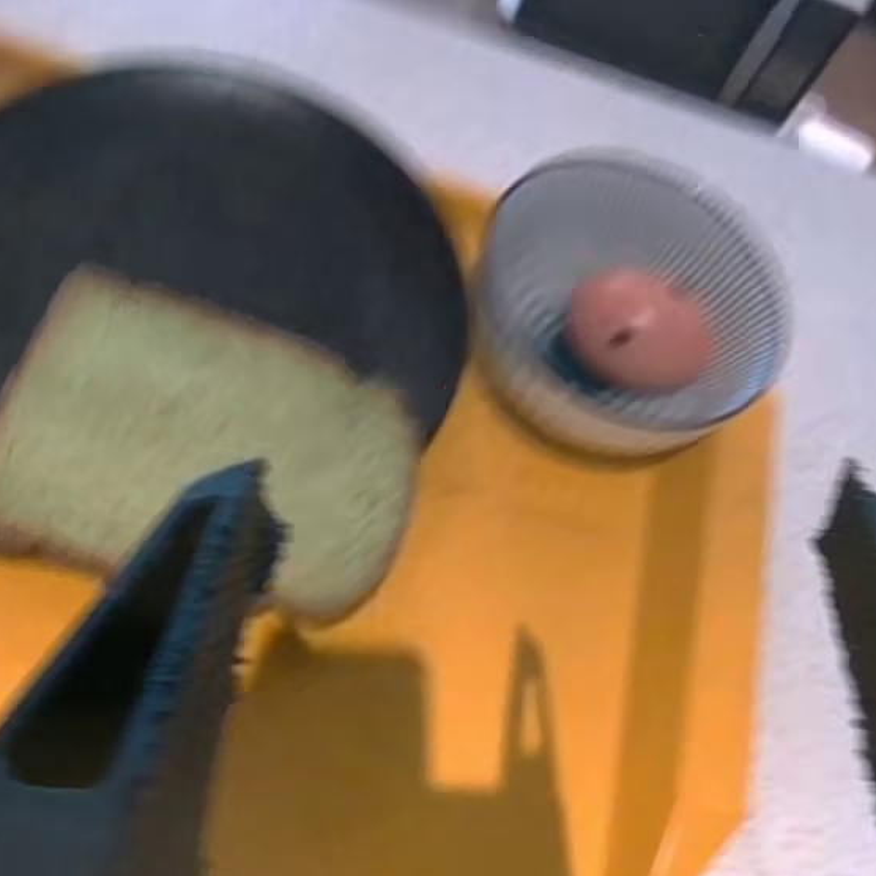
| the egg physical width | 5.5 cm |
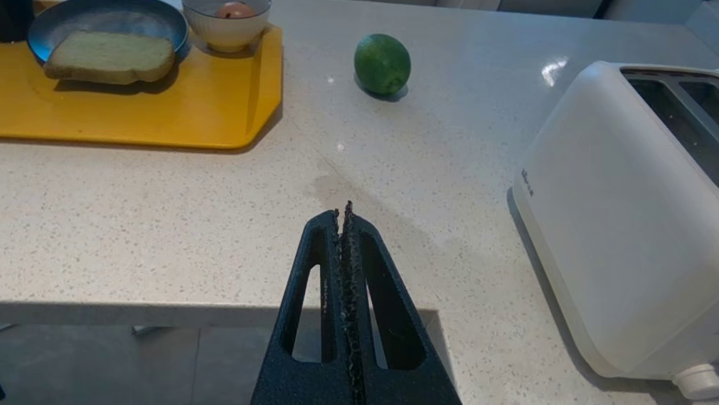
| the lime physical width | 6.8 cm |
